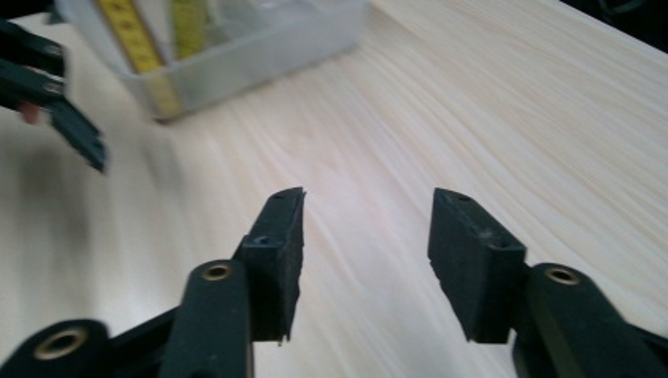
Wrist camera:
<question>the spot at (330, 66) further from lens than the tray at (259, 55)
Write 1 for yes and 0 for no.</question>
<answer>1</answer>
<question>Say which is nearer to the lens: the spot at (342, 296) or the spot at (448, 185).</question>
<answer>The spot at (342, 296).</answer>
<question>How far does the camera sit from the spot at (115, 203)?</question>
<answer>Around 23.9 cm.</answer>
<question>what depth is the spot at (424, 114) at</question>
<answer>Around 28.4 cm.</answer>
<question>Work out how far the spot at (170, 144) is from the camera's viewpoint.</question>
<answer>Around 27.1 cm.</answer>
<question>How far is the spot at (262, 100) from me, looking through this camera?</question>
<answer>Around 30.0 cm.</answer>
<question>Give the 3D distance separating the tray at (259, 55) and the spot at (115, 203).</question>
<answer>Around 15.6 cm.</answer>
